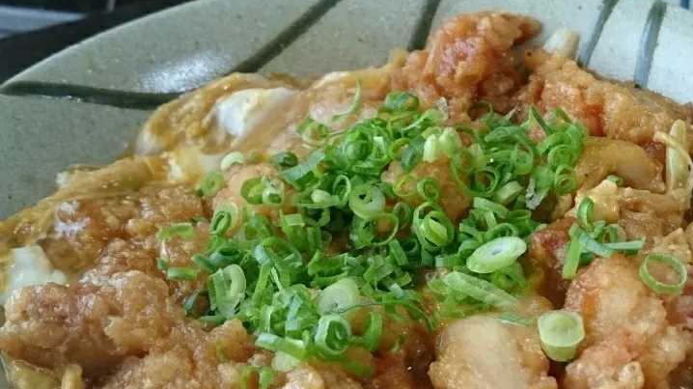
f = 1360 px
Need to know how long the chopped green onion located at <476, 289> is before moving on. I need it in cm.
1.8

